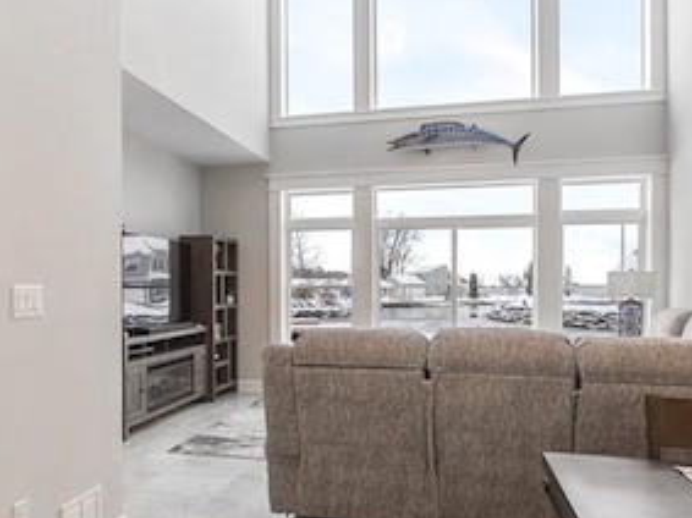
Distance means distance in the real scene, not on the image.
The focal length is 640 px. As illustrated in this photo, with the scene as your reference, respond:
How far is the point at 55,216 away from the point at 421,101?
18.6 ft

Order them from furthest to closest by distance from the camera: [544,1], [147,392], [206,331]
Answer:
[544,1] → [206,331] → [147,392]

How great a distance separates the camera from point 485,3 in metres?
7.50

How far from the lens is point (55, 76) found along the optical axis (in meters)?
2.27

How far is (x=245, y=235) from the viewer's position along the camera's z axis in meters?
7.14

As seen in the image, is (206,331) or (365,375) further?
(206,331)

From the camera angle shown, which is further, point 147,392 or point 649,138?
point 649,138

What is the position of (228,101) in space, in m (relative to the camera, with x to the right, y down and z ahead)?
(-1.13, -1.44, 5.99)

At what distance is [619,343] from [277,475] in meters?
1.55

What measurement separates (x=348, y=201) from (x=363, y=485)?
4812 millimetres

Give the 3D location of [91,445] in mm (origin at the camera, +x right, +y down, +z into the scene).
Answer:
(-1042, 765, 2423)

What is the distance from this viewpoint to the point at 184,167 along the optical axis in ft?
22.3

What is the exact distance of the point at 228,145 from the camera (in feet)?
20.5

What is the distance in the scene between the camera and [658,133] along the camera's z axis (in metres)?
6.92

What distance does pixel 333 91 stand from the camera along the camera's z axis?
7.50 meters

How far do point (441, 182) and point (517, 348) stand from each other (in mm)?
4639

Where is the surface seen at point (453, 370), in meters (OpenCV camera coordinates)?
(0.43, 0.47, 2.68)

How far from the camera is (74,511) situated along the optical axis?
228 cm

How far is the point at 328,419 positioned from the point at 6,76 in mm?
1813

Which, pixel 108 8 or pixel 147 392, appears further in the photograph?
pixel 147 392

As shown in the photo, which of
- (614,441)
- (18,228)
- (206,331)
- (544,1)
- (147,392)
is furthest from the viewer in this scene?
(544,1)

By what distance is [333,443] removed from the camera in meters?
2.76

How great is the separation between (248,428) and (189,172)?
3.16m
